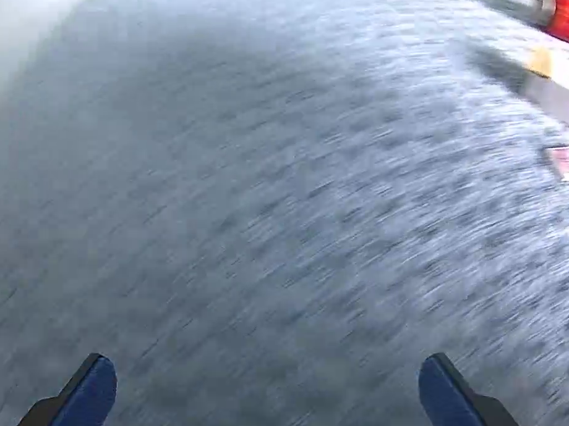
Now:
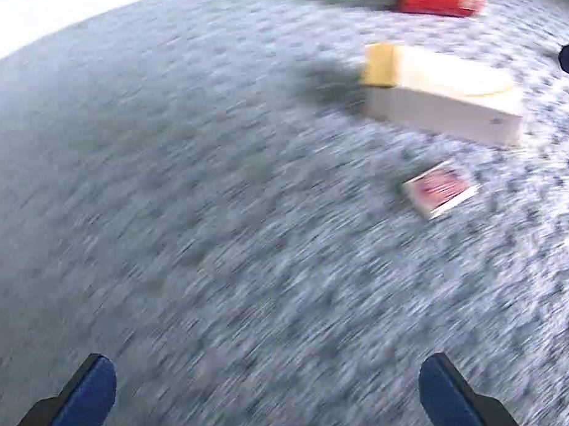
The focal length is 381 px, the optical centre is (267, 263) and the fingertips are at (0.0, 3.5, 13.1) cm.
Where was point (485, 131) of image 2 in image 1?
out of view
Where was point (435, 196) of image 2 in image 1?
[568, 165]
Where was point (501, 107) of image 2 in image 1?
out of view
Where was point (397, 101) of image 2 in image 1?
[549, 91]
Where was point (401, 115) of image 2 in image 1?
[549, 103]
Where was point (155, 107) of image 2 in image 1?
[348, 33]
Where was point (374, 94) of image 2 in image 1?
[534, 79]
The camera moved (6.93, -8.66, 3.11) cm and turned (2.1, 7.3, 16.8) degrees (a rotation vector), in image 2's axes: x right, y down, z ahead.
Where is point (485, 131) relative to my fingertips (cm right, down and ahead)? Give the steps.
Match in image 1: out of view, so can't triangulate
Depth by eye ≈ 22.9 cm
Right of the camera ≈ 15.6 cm
Down from the camera ≈ -9.5 cm
From the fingertips = (right, down, depth) - fingertips = (15.6, -9.5, 22.9) - (0.0, 3.5, 13.1) = (15.6, -13.0, 9.8) cm
If I closed now, would that point be between the fingertips? no
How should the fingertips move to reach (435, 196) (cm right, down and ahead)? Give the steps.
Match in image 1: (568, 165)
Lens distortion: too large to triangulate
Depth by eye ≈ 22.5 cm
Right of the camera ≈ 10.8 cm
Down from the camera ≈ -4.3 cm
From the fingertips = (right, down, depth) - fingertips = (10.8, -4.3, 22.5) - (0.0, 3.5, 13.1) = (10.8, -7.8, 9.4) cm
If I closed now, would that point be between the fingertips? no
